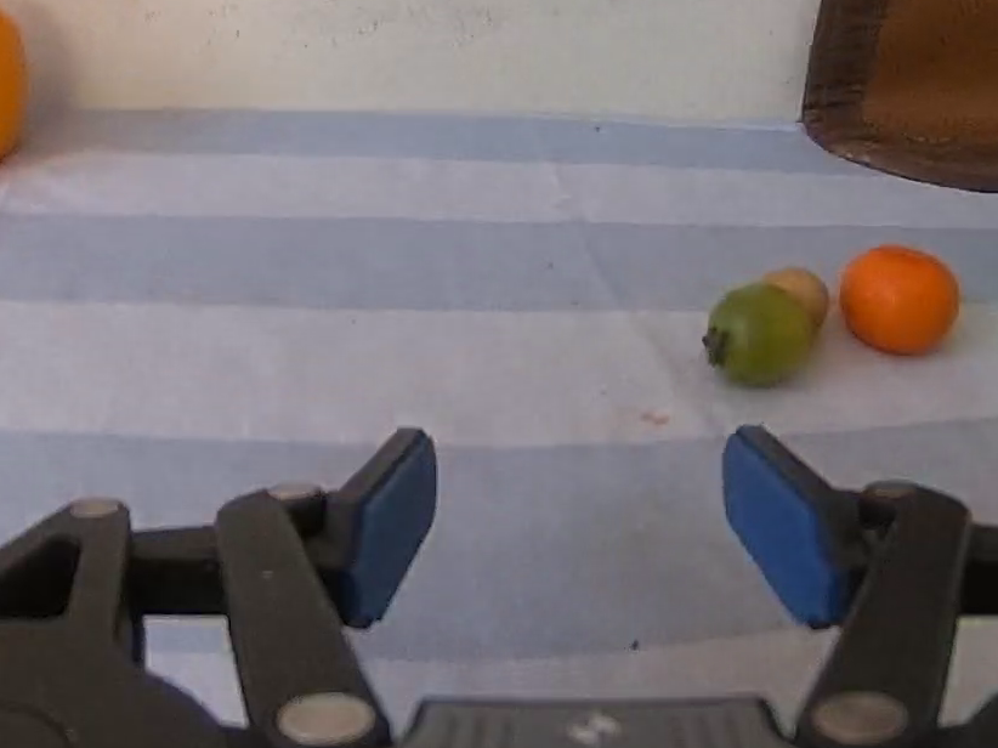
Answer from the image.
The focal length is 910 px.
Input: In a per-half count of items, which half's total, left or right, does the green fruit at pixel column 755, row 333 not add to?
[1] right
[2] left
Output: [2]
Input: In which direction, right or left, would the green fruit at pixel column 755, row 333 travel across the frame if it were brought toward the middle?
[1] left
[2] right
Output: [1]
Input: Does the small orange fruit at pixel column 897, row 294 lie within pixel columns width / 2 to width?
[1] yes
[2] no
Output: [1]
